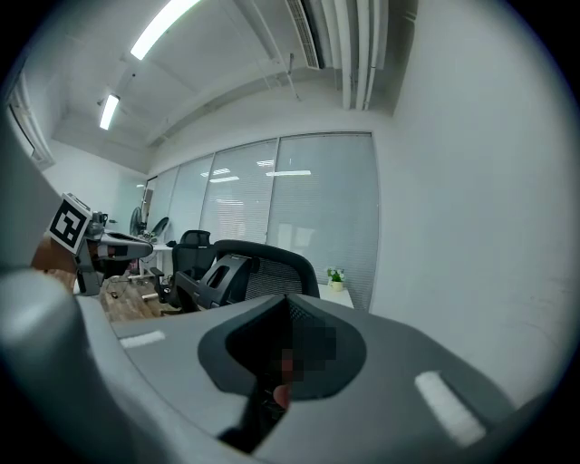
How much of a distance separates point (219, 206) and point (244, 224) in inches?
18.35

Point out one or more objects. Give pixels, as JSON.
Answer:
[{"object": "chair", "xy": [245, 268]}]

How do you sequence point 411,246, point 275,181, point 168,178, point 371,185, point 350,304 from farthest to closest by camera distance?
1. point 168,178
2. point 275,181
3. point 371,185
4. point 411,246
5. point 350,304

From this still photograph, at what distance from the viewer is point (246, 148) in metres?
1.594

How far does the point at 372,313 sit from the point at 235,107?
3.339 metres

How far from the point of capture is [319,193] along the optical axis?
1.259 meters

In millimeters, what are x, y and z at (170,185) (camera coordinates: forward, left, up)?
(2093, 2248, 844)

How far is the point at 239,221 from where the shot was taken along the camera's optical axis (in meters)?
1.500

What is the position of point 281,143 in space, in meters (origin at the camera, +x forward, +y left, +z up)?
(1.441, 0.080, 0.994)

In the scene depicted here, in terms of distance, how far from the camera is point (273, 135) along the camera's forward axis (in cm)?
147.3

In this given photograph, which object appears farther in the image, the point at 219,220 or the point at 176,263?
the point at 219,220

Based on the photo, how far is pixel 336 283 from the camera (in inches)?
38.58

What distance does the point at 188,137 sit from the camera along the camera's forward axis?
2.137 m

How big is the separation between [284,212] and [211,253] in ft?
2.777

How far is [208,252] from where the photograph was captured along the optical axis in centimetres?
124.7

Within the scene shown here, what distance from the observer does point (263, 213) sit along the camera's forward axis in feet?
4.656

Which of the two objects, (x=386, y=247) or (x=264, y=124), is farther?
(x=264, y=124)

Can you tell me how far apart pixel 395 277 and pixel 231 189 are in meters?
1.941
